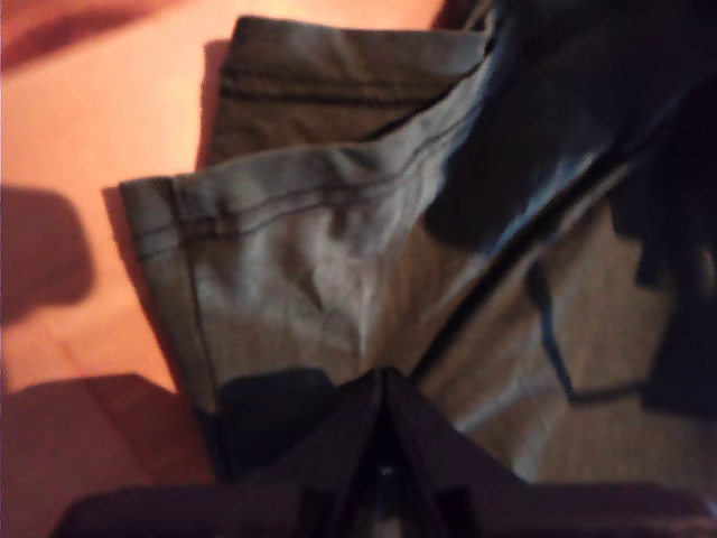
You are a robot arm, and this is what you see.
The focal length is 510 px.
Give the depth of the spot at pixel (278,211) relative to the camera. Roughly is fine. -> 12 centimeters
